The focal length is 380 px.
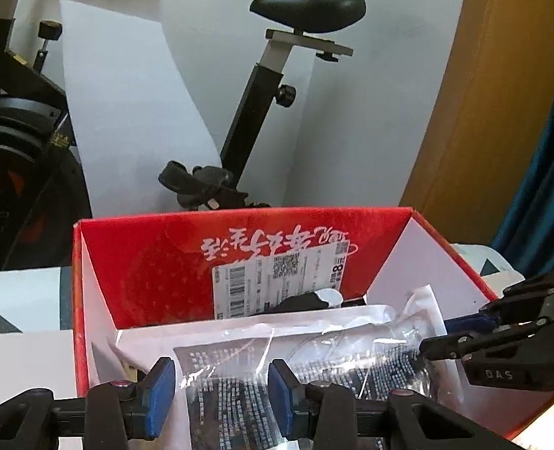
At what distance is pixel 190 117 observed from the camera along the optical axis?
867mm

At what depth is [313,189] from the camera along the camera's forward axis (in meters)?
1.182

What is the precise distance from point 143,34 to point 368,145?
610 mm

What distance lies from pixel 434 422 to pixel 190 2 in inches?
42.47

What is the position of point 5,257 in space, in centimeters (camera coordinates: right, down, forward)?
(-66.3, 6.0, 76.2)

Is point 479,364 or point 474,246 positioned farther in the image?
point 474,246

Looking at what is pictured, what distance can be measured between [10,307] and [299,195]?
3.416ft

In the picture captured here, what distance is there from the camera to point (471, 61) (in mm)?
578

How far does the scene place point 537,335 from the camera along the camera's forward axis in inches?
7.10

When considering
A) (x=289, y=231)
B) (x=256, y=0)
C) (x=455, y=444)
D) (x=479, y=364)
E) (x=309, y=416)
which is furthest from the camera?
(x=256, y=0)

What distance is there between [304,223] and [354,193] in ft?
2.243

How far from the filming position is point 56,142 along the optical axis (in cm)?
68.2

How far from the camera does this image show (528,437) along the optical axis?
30.9 cm

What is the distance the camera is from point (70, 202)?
0.771 m

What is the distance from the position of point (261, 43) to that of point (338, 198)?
0.499 meters

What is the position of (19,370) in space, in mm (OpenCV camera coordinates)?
(-221, 121, 256)

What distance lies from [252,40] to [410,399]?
3.600ft

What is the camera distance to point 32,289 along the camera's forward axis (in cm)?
34.0

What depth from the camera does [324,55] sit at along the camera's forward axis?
84.1 centimetres

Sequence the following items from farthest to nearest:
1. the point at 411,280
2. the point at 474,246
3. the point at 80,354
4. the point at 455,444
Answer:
the point at 474,246
the point at 411,280
the point at 80,354
the point at 455,444

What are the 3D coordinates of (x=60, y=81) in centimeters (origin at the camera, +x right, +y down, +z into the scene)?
(-43.7, -32.1, 66.9)

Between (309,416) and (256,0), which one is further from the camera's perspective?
(256,0)

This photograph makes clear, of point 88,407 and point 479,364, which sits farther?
point 479,364
